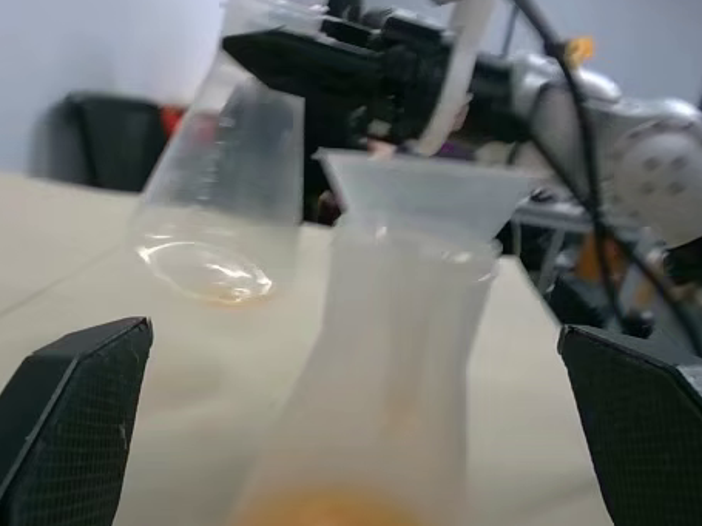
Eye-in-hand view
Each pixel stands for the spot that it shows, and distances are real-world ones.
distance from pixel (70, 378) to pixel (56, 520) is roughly 0.016 meters
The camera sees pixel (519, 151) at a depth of 0.294 meters.
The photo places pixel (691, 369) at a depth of 0.074 meters.
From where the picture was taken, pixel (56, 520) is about 0.062 meters away.
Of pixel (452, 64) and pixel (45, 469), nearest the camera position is pixel (45, 469).
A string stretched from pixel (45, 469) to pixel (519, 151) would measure 0.269 meters.
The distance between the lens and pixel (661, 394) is 0.073 meters.
